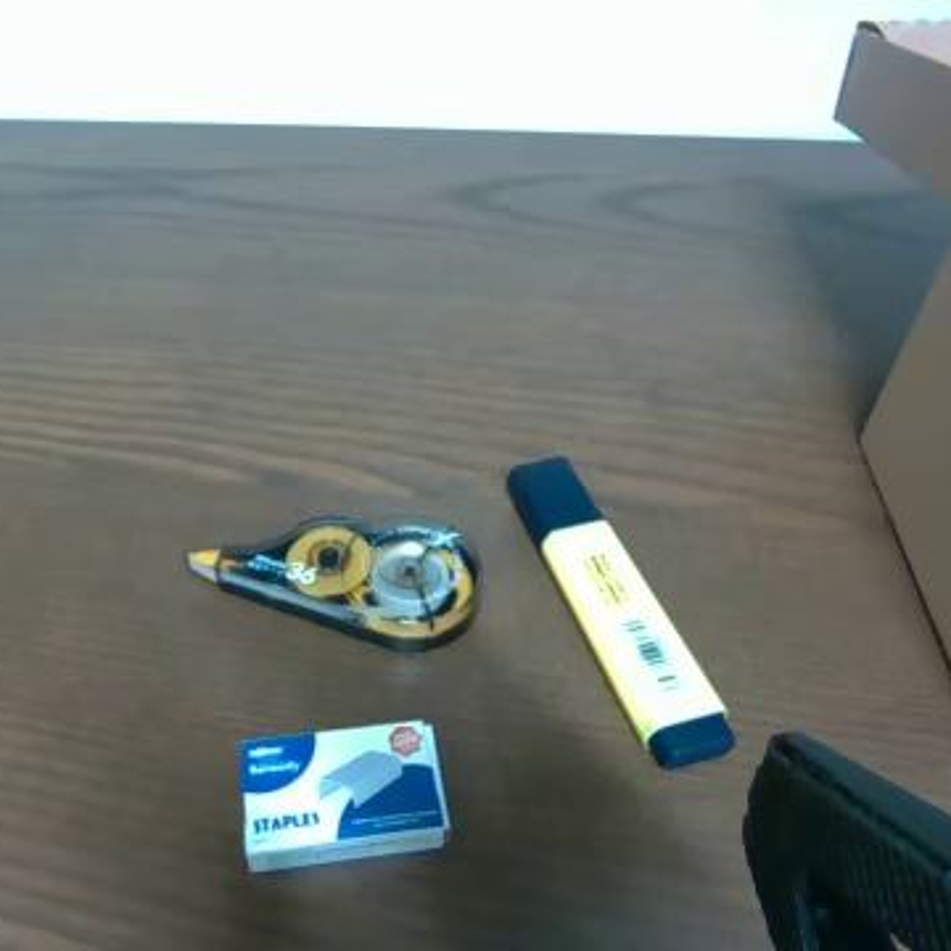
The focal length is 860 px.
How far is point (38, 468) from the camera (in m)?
0.341
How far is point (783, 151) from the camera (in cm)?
53.3
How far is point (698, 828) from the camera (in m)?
0.228
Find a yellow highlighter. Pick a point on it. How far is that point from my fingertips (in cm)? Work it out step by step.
Where the fingertips would meet: pixel (340, 781), depth ≈ 9.5 cm
Yellow highlighter: pixel (653, 674), depth ≈ 24.6 cm
Forward = object depth - fingertip depth = 24.6 - 9.5 = 15.1 cm
Right of the fingertips ≈ 8.8 cm
Down from the fingertips ≈ 2.3 cm
Distance = √(forward² + right² + down²) = √(15.1² + 8.8² + 2.3²) = 17.6 cm
